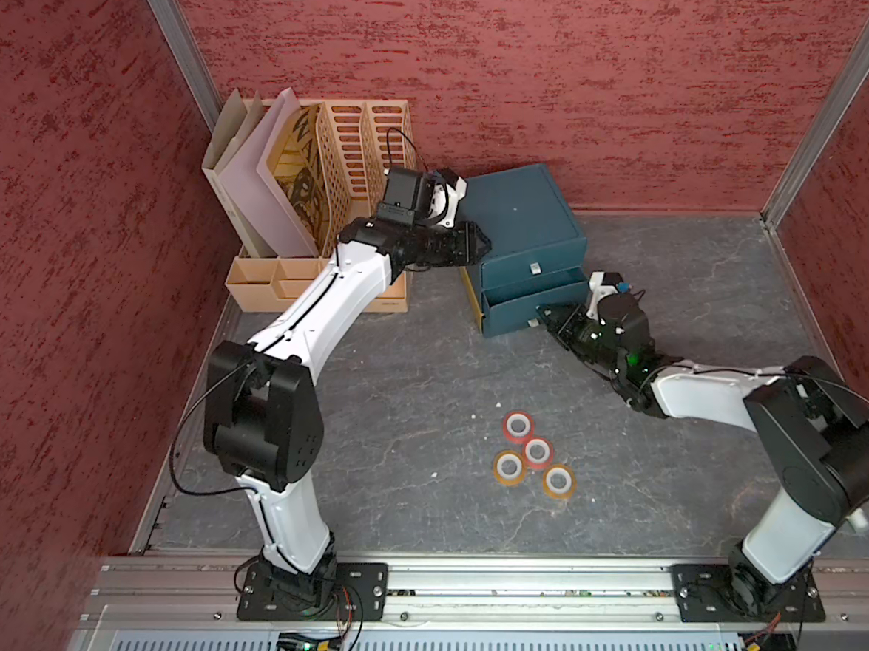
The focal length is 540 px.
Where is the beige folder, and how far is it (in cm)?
(238, 119), 97.9 cm
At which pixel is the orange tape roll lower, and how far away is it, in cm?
(558, 482), 85.9 cm
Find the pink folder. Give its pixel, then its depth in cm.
(242, 175), 91.2 cm
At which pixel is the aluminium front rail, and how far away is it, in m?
(461, 597), 0.767 m
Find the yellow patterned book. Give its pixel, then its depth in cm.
(302, 163), 102.9 cm
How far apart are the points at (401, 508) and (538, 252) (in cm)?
45.5
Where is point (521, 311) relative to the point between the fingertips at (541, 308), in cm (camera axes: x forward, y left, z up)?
-2.1, 3.6, -0.3
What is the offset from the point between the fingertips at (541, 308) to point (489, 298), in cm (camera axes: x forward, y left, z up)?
-1.8, 9.0, 1.8
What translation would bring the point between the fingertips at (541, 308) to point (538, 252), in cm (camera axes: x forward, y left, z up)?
-5.9, 1.0, 9.6
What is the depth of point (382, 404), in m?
0.939
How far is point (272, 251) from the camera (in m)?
1.016
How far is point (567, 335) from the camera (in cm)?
83.2
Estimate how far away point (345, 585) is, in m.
0.755
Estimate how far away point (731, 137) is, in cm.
111.3
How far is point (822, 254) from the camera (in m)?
1.093
